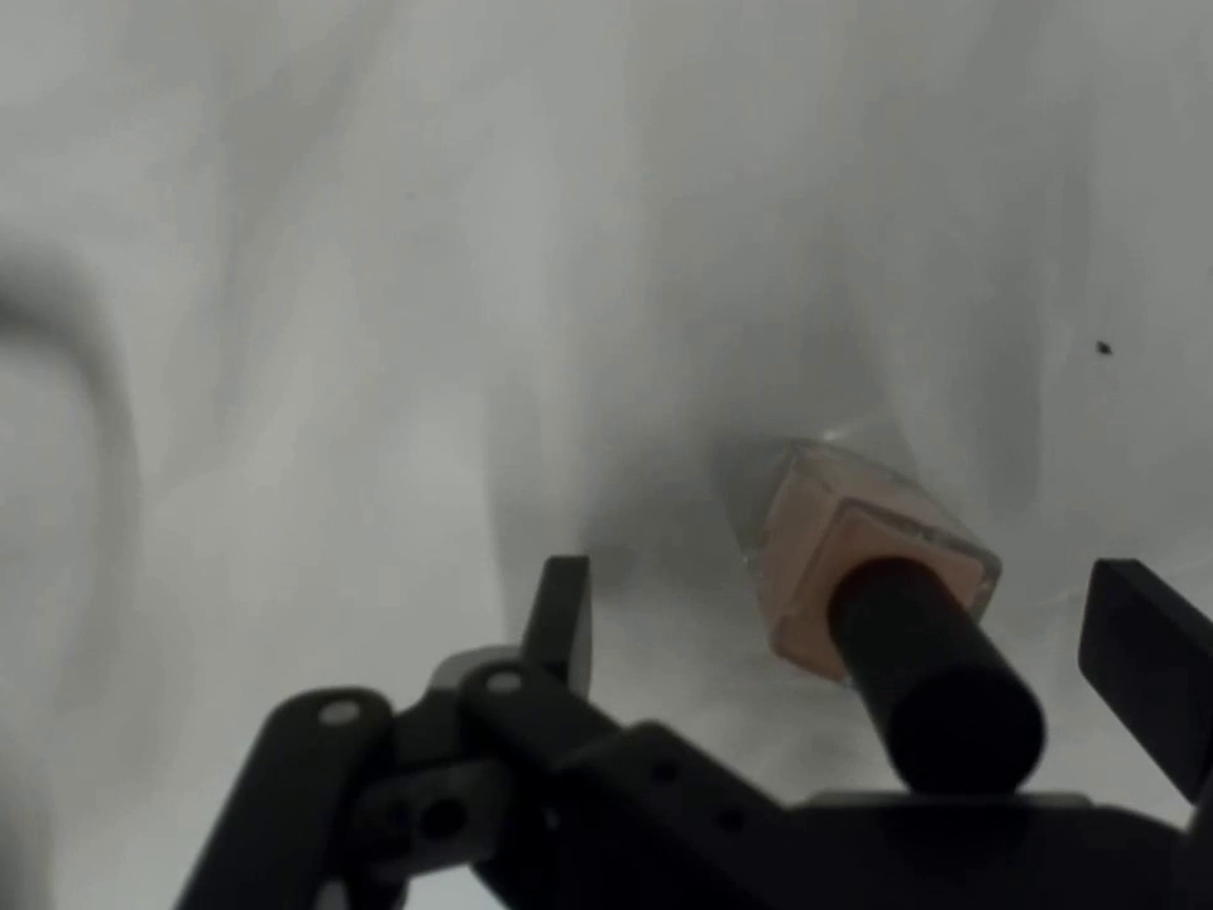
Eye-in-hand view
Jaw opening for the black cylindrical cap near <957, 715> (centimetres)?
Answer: 1.6 centimetres
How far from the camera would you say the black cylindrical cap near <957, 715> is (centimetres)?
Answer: 9.8 centimetres
